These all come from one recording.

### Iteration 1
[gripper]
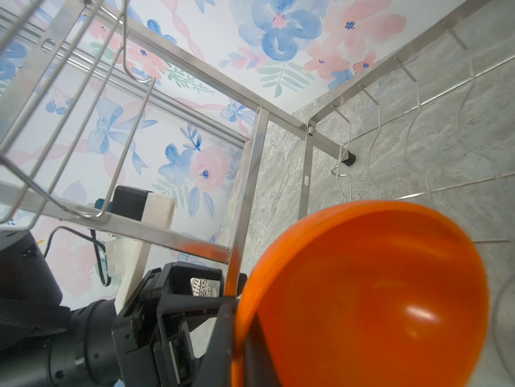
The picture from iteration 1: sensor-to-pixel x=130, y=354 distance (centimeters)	12.9

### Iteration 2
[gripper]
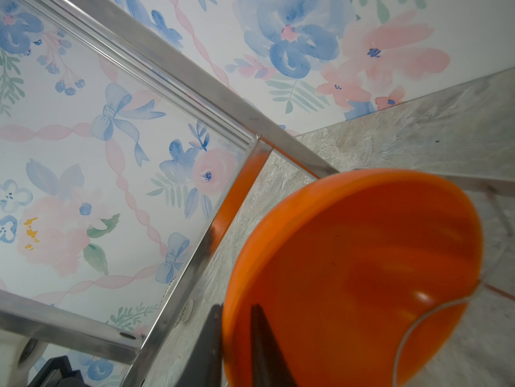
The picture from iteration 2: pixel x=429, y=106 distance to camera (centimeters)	22.8
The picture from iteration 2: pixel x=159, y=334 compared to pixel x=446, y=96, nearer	pixel x=159, y=334
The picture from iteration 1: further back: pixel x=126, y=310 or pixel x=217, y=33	pixel x=217, y=33
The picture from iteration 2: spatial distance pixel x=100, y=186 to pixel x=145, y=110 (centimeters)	22.3
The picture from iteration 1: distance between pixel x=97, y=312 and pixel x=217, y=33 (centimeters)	41.7
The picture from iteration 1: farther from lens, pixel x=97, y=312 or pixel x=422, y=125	pixel x=422, y=125
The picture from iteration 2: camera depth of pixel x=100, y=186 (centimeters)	52.9
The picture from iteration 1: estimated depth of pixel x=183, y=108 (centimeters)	62.5
